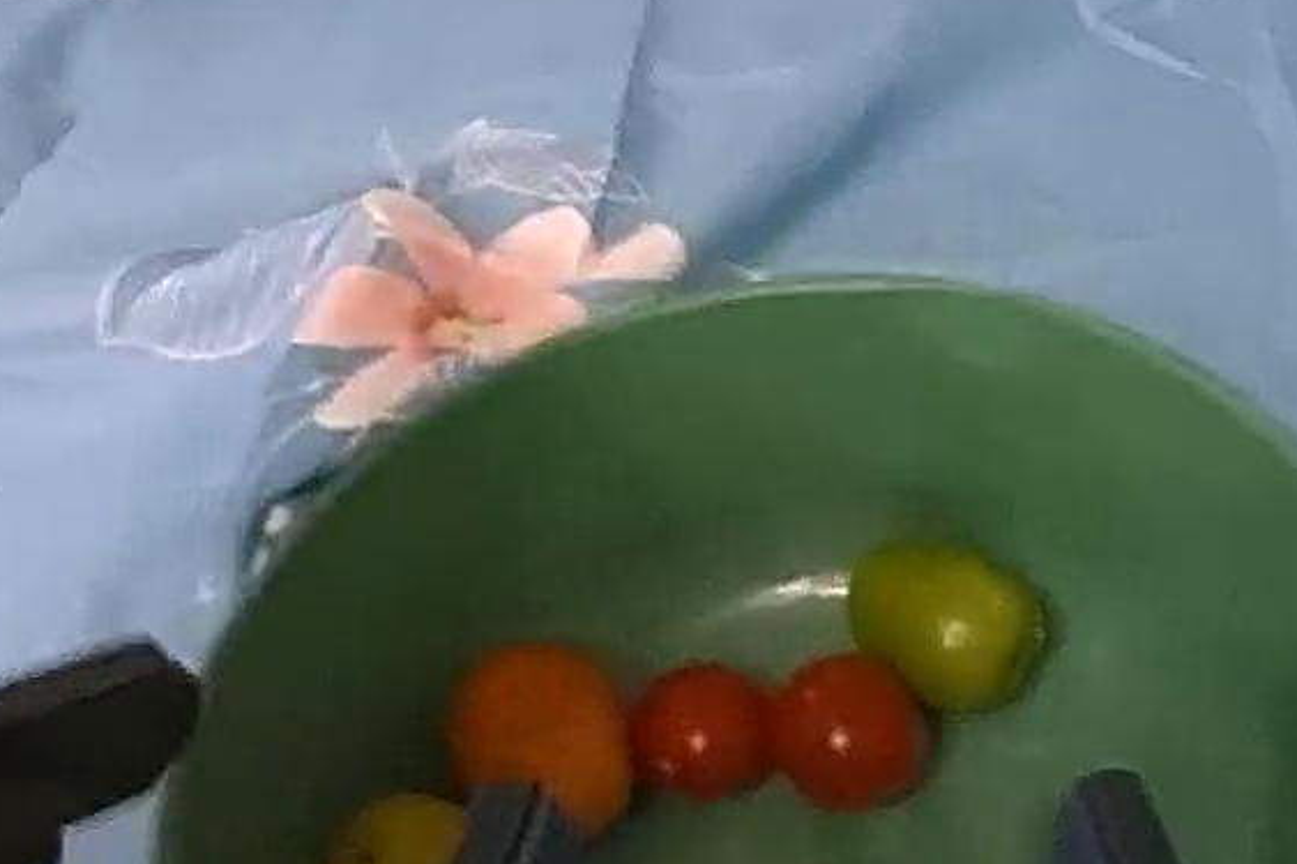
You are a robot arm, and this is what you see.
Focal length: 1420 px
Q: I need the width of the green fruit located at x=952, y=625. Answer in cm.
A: Approximately 2.9cm
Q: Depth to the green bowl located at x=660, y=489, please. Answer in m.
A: Approximately 0.290m
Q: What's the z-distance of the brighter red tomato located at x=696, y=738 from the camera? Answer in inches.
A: Approximately 10.7in
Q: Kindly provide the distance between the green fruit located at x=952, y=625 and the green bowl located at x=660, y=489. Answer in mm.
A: Approximately 66mm
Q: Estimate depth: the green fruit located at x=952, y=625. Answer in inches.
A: Approximately 10.9in
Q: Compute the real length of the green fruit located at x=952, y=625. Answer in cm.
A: Approximately 4.2cm
